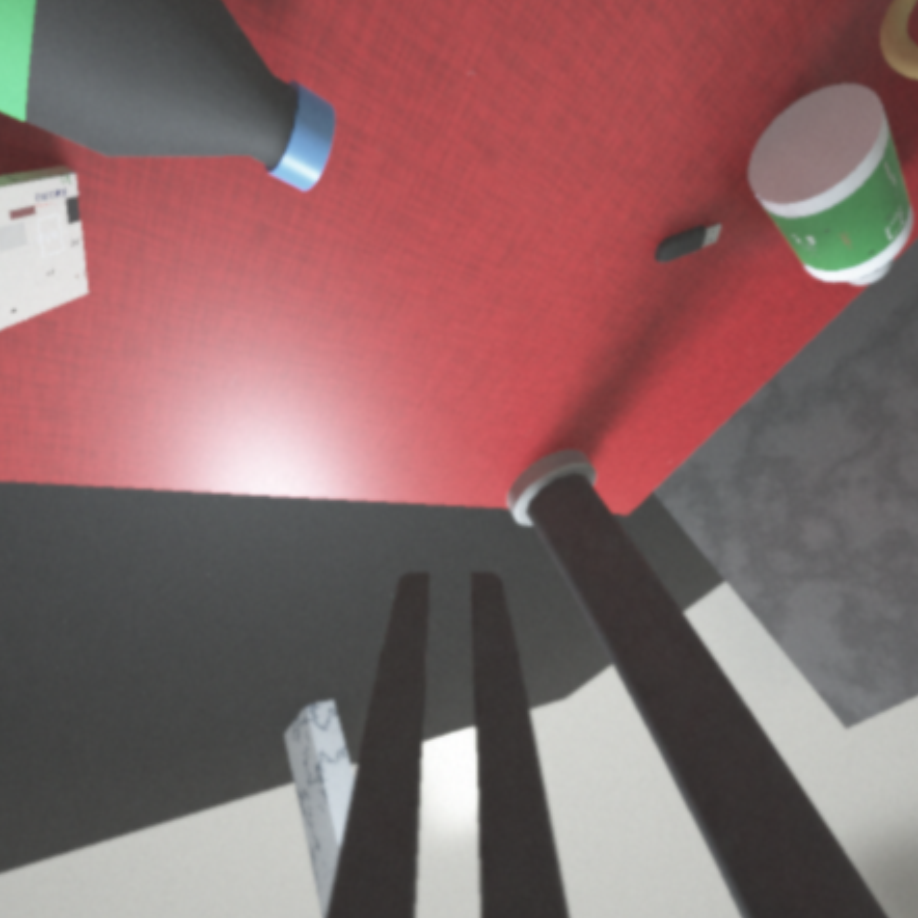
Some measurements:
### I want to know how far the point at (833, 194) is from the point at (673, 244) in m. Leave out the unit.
0.082

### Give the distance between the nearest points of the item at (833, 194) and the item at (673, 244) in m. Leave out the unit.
0.024

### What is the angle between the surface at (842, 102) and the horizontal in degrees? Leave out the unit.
90

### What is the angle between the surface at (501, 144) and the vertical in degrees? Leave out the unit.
90

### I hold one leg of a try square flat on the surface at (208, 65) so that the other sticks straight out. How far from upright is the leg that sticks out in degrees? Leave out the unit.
34

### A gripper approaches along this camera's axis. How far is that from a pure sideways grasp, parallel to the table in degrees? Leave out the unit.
36

